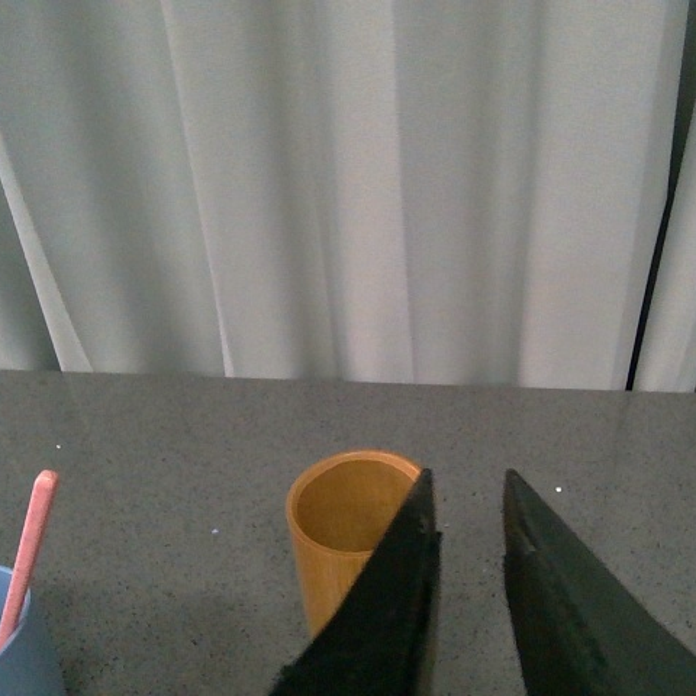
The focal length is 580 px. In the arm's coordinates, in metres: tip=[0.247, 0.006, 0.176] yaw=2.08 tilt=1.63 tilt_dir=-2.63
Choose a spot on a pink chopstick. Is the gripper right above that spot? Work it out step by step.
Pink chopstick: pixel (45, 486)
Spot straight below the gripper: below the image
Offset right in the image ≈ -0.147 m
Offset up in the image ≈ 0.091 m
Image right, in the arm's axes = (cos(yaw), sin(yaw)) = (cos(2.08), sin(2.08)) = (-0.487, 0.873)
Image up, in the arm's axes = (-sin(yaw), cos(yaw)) = (-0.873, -0.487)
Move = offset right · image right + offset up · image up = -0.147 · (-0.487, 0.873) + 0.091 · (-0.873, -0.487) = (-0.008, -0.173) m
New position = tip + move = (0.247, 0.006) + (-0.008, -0.173) = (0.239, -0.167) m
Distance to move = √((-0.008)² + (-0.173)²) = 0.173 m
Lined up (within 0.02 m)? 0.173 ≥ 0.02, so no
